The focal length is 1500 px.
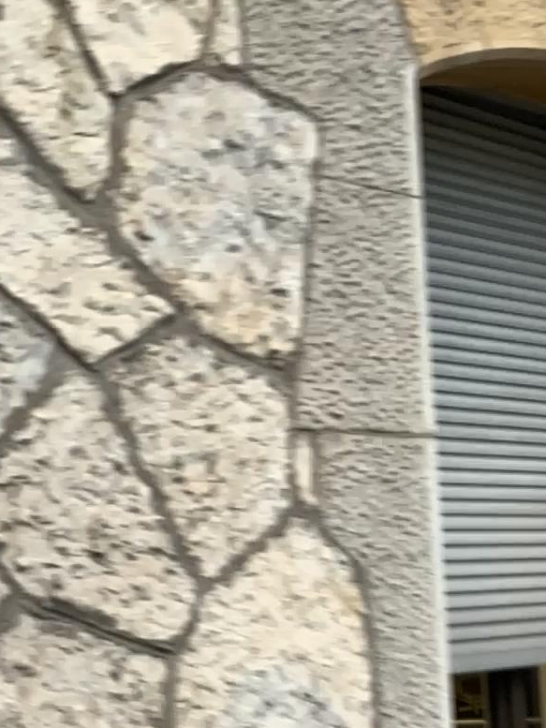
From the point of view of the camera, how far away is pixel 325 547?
2499mm

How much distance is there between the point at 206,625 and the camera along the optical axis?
7.54 ft

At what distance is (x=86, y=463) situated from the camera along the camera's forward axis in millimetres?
2196

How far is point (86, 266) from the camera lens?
2243mm

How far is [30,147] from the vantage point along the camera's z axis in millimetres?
2204

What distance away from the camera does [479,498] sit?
3.36m

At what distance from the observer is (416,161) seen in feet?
11.0

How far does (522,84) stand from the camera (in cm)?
325

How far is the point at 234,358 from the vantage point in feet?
7.93
